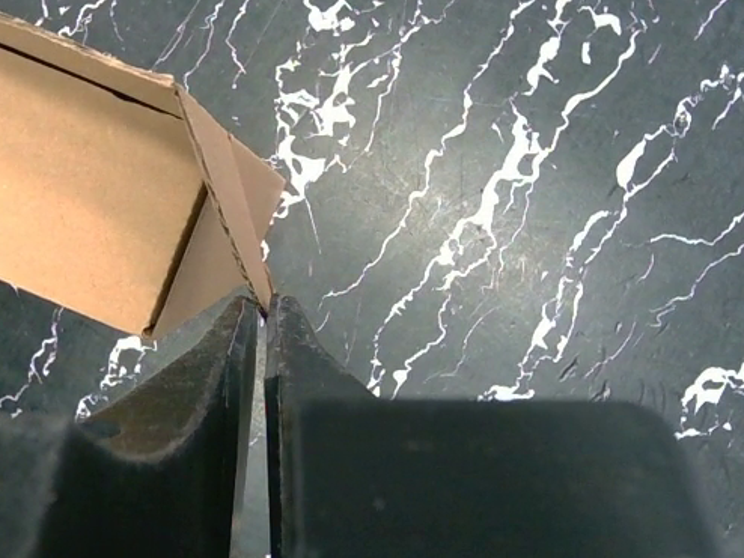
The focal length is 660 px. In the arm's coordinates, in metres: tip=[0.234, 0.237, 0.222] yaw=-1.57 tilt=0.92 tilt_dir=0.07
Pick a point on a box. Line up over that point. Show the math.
Box: pixel (32, 157)
Where the gripper would land: (307, 283)
Error right in the image ≈ -0.066 m
Error up in the image ≈ 0.040 m
Image right, in the arm's axes = (cos(yaw), sin(yaw)) = (cos(-1.57), sin(-1.57)) = (0.001, -1.000)
Image up, in the arm's axes = (-sin(yaw), cos(yaw)) = (1.000, 0.001)
Move = error right × image right + error up × image up = -0.066 × (0.001, -1.000) + 0.040 × (1.000, 0.001) = (0.040, 0.066) m
Target = tip + move = (0.234, 0.237) + (0.040, 0.066) = (0.274, 0.303) m
Distance to move = √(0.040² + 0.066²) = 0.077 m
Lined up before the move (within 0.02 m)? 0.077 ≥ 0.02, so no
